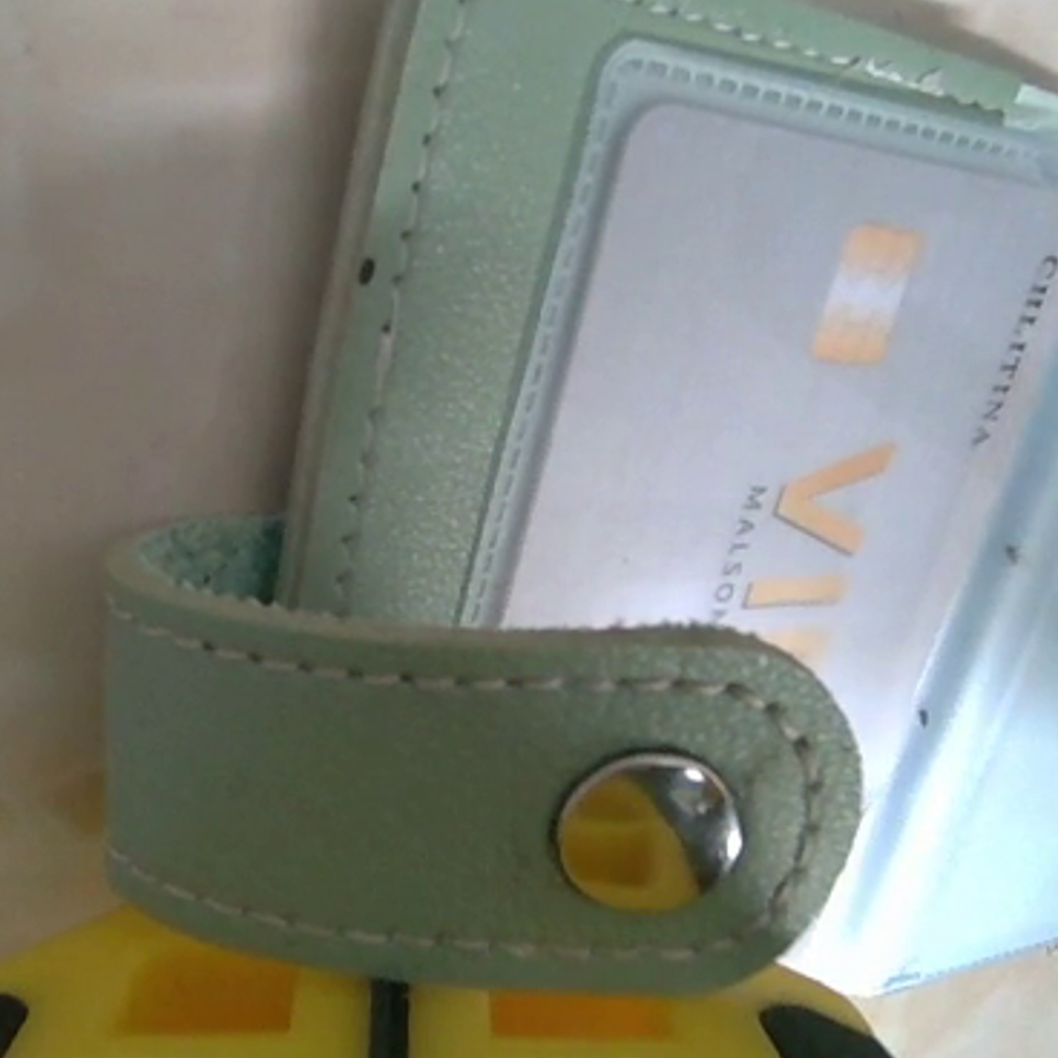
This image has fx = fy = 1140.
A ruler laid along the strap would read about 4.1 centimetres.
From the viewpoint of this photo, the strap is 5.9 centimetres away.
